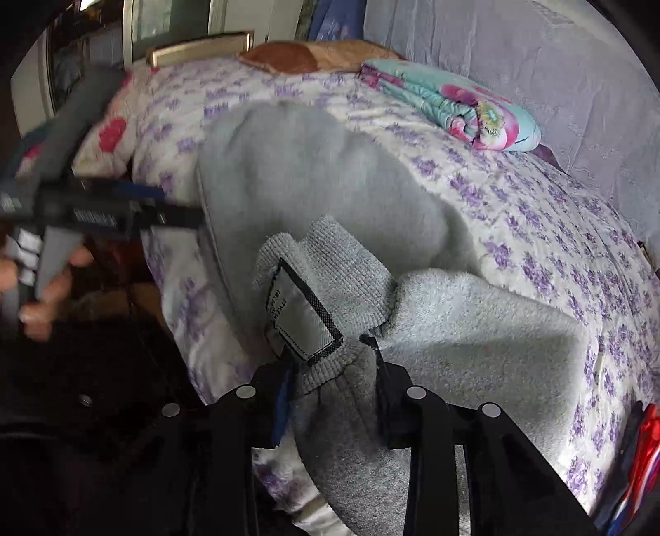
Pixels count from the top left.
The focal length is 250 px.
the surface at (456,377) distance from lens ... 0.122 m.
the surface at (544,212) depth from viewpoint ... 0.386 m.
the surface at (345,185) distance from lens ... 0.221 m.
camera depth of the surface at (219,111) ... 0.322 m.
